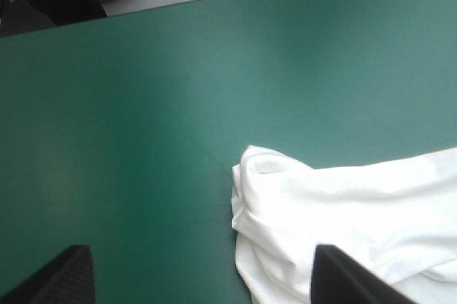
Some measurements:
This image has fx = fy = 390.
Which direction and how far sideways to align the fingertips with the T-shirt at pixel (323,213), in metres? Roughly is fine.
Right 0.13 metres
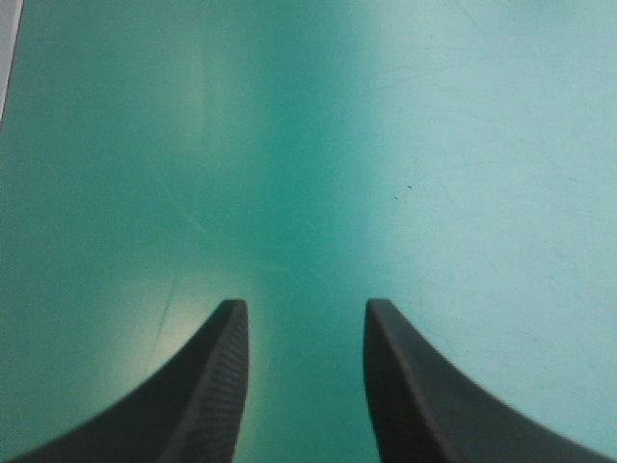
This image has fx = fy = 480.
Which direction and how far sideways to align the fingertips with the teal-green cover at pixel (386,145), in metres? Roughly is fine.
Right 0.06 metres
